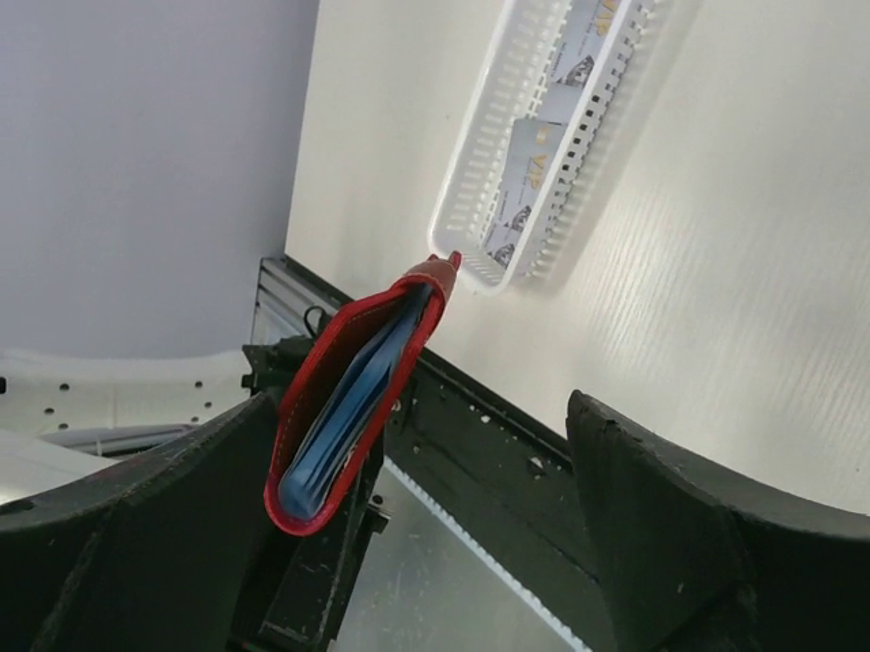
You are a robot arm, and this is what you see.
With the long white slotted plastic tray at pixel 511,84 as the destination, does the card holder at pixel 345,387 travel closer to the camera or farther from the camera?
Farther.

which way does the long white slotted plastic tray at pixel 511,84 need to move to get to the red wallet? left or right?
Left.

In the photo, does the long white slotted plastic tray at pixel 511,84 lie right or left of the card holder at pixel 345,387?
Right.

